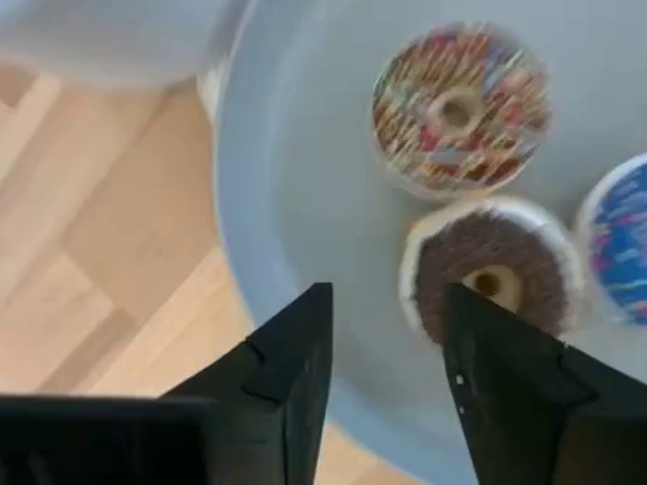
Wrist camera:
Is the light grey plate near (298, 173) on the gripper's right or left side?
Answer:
The side of the gripper that the light grey plate near (298, 173) is on is the left.
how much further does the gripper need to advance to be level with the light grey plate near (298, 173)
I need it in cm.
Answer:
The fingertips would come level with the light grey plate near (298, 173) after a forward move of 5.5 cm.
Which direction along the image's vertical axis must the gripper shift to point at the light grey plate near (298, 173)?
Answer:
From the wrist cam's viewpoint, getting the tool on the light grey plate near (298, 173) means going up.
